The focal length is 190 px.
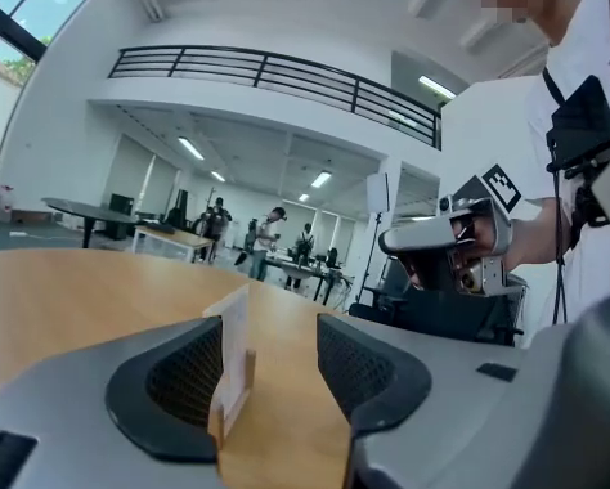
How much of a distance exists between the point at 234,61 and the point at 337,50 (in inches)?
66.02

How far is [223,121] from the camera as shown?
8.717 feet

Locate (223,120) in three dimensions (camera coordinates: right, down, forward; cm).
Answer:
(-128.3, -204.0, 261.8)

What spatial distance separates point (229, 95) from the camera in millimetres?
1943

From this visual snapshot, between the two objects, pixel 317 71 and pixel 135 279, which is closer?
pixel 135 279

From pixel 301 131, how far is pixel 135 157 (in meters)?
4.175

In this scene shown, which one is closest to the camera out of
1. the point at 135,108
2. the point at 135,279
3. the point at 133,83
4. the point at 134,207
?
the point at 135,279

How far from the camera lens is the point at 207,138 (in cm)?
335.6

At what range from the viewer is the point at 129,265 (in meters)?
0.388

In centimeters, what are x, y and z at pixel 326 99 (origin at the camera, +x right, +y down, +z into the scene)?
(36.7, -201.4, 234.1)

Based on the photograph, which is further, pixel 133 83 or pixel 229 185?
pixel 229 185

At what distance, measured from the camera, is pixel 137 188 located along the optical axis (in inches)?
146.68

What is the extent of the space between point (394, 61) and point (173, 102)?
3.989 m

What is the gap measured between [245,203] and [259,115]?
307.0cm

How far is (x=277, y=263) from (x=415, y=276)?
7.288 ft

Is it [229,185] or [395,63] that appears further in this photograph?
[229,185]

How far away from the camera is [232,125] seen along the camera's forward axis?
2.743 metres

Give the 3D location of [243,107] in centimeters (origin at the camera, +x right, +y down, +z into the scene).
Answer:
(-71.0, -170.9, 199.4)

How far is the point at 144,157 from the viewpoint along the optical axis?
143.29 inches

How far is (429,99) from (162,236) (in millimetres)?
5627

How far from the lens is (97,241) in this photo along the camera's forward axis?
2.240 m

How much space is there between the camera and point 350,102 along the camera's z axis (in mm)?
2365

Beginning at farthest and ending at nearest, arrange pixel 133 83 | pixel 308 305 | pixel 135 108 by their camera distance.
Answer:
pixel 135 108, pixel 133 83, pixel 308 305
